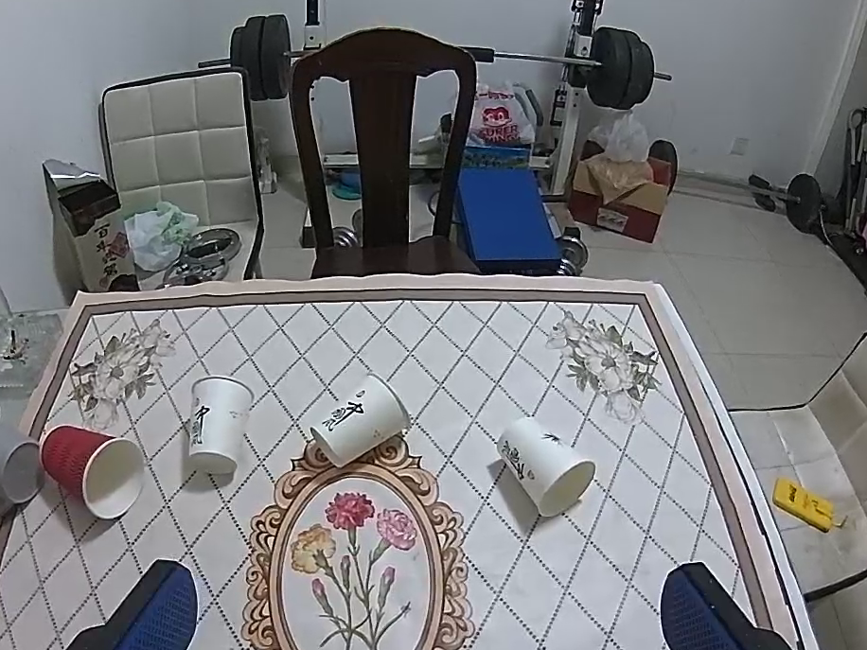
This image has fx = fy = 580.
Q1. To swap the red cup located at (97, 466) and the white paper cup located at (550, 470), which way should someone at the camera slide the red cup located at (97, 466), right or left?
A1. right

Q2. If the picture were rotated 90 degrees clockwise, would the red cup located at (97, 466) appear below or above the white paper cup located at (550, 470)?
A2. above

